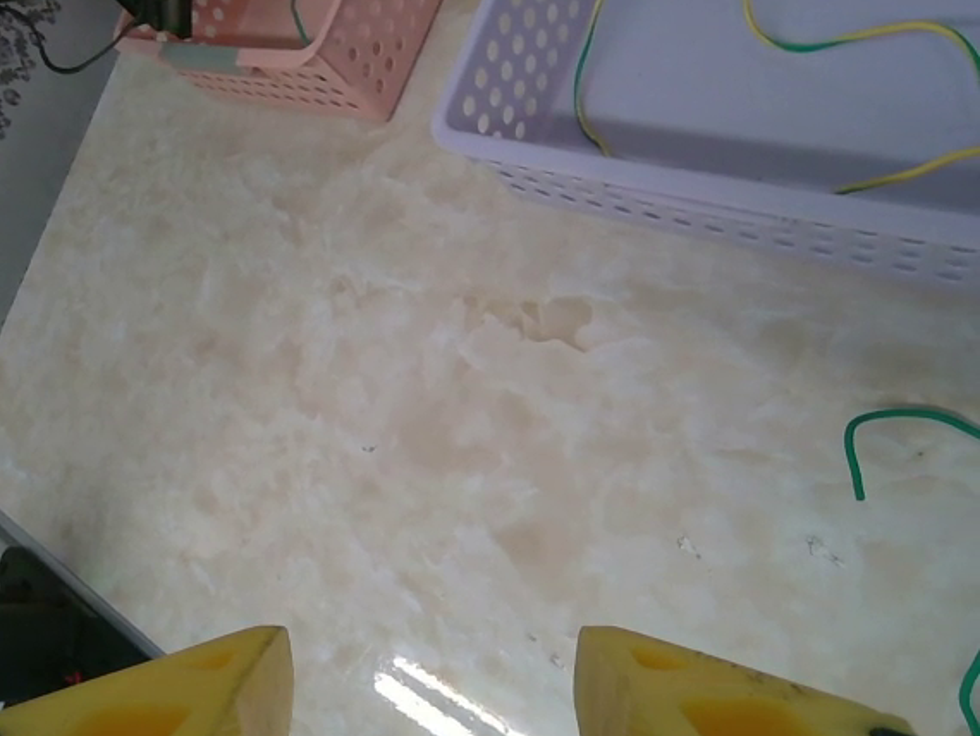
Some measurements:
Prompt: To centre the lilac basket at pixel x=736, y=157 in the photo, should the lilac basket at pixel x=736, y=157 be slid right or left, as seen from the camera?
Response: left

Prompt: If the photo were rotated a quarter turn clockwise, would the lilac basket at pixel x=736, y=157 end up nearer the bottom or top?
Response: bottom

